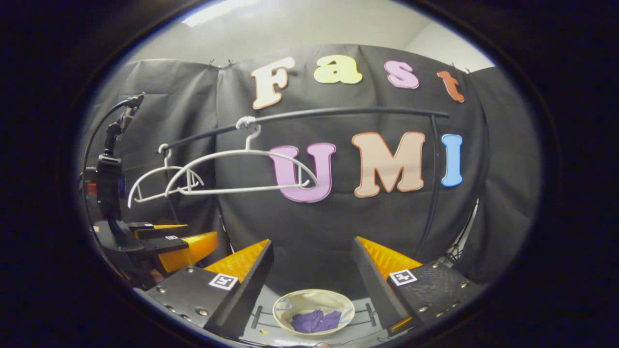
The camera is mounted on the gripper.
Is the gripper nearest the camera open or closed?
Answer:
It is open.
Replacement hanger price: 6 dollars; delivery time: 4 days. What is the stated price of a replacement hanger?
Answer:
The stated price of a replacement hanger is 6 dollars.
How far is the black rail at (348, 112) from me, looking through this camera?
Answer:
31.0cm
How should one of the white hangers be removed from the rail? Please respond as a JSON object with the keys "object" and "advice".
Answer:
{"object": "white hanger", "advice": "Grasp it gently near the hook and lift it up until the hook clears the rail."}
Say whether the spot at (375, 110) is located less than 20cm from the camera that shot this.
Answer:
no
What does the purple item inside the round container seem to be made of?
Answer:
Soft fabric.
